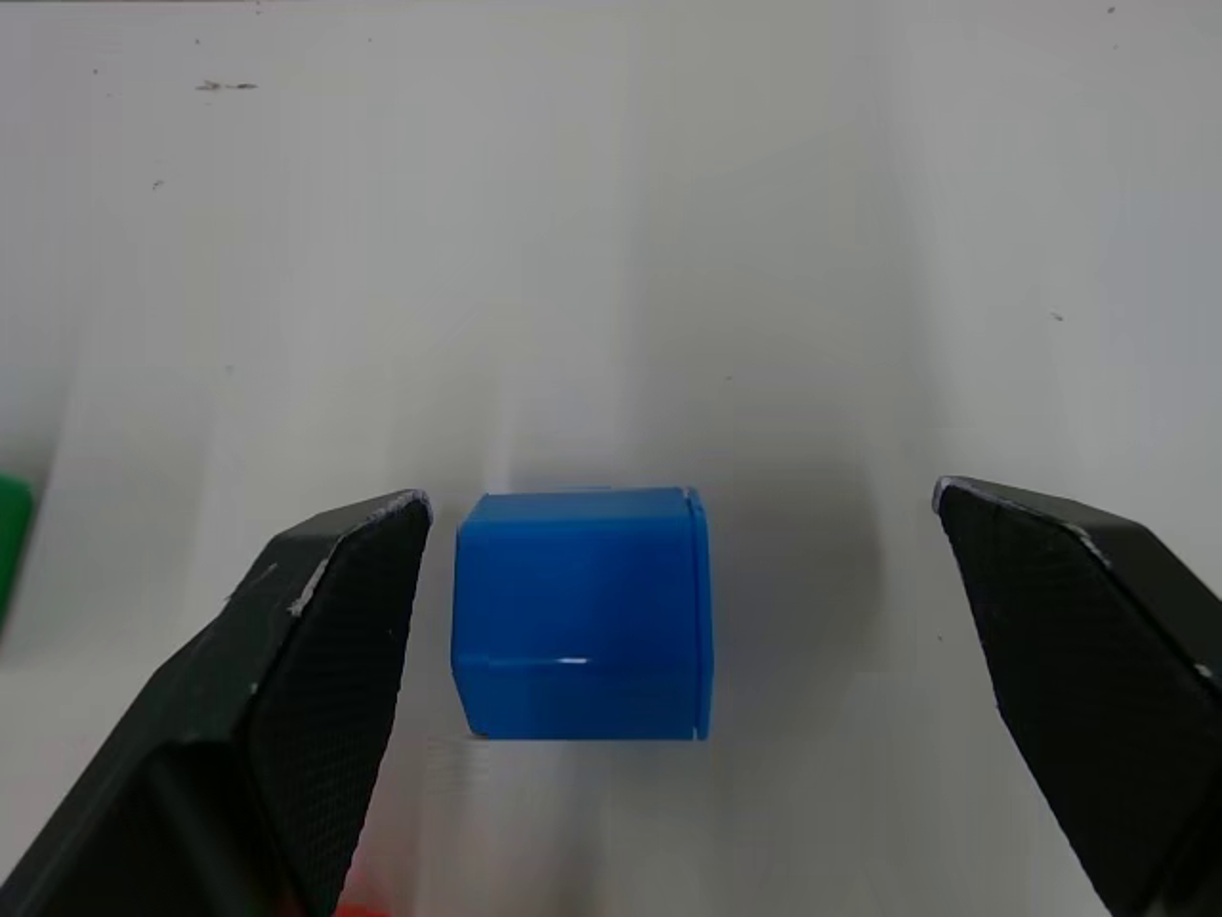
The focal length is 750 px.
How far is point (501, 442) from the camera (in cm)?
11.8
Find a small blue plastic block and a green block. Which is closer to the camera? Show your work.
Small blue plastic block: pixel (583, 621), depth ~ 8.7 cm
Green block: pixel (14, 491), depth ~ 11.4 cm
Compare the depths: 8.7 < 11.4
Answer: small blue plastic block
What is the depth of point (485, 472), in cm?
11.6
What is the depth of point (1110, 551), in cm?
6.9
